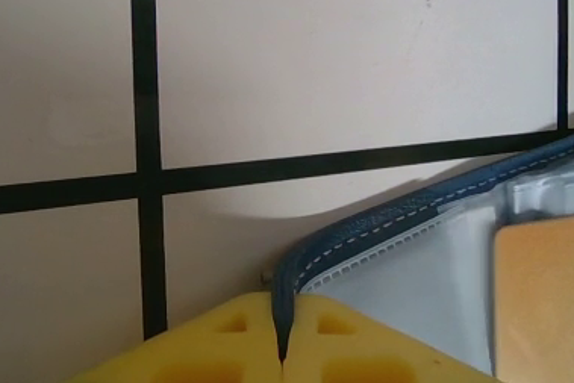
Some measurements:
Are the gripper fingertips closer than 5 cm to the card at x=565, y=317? no
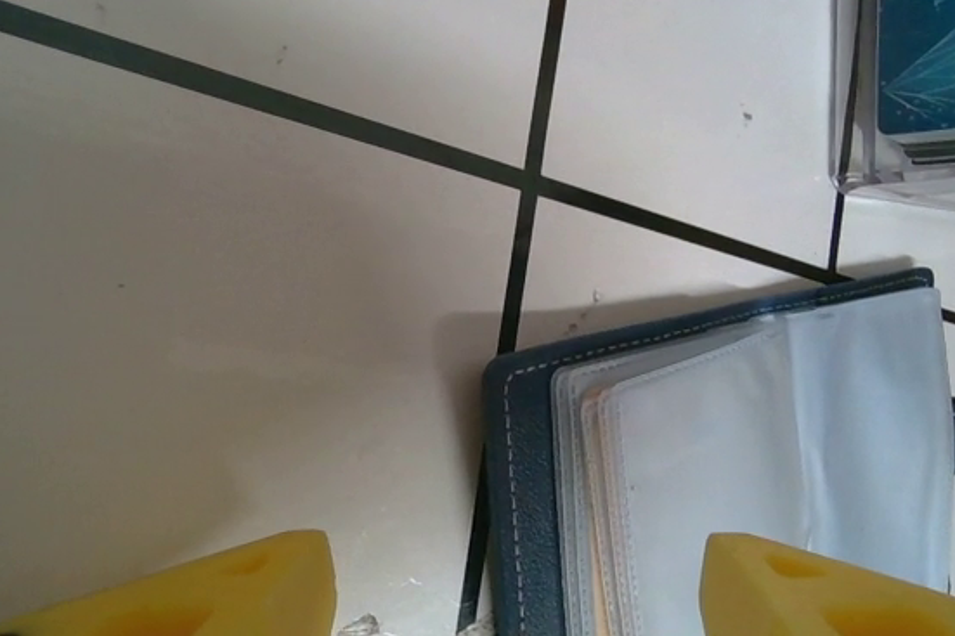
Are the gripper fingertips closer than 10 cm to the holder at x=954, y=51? no
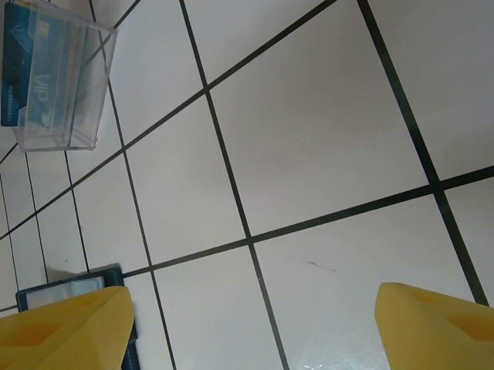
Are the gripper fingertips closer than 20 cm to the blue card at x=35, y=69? no
